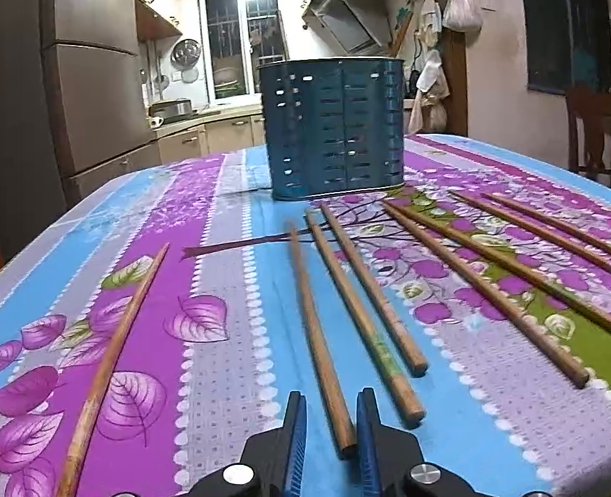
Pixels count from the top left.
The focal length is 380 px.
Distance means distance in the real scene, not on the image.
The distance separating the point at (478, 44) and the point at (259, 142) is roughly 210 centimeters.
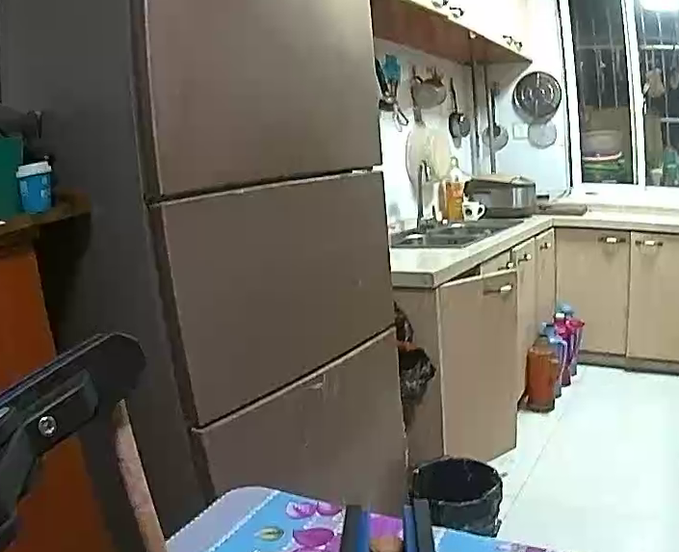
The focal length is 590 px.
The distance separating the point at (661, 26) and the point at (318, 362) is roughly 301 centimeters.
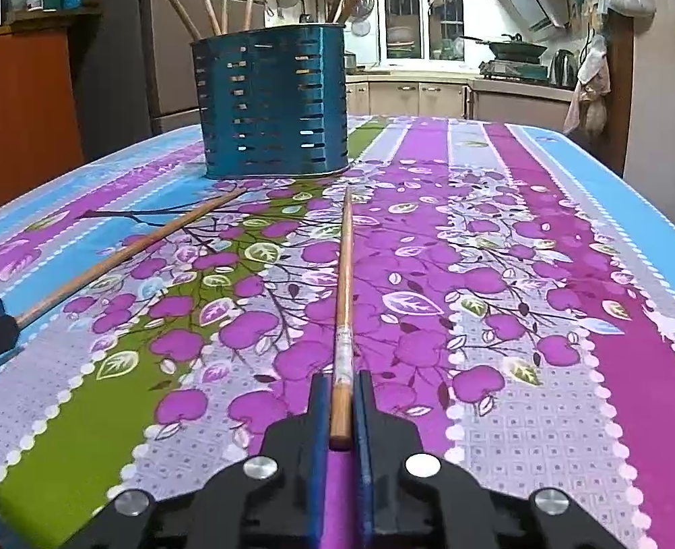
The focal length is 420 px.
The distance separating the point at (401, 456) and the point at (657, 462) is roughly 9 centimeters.
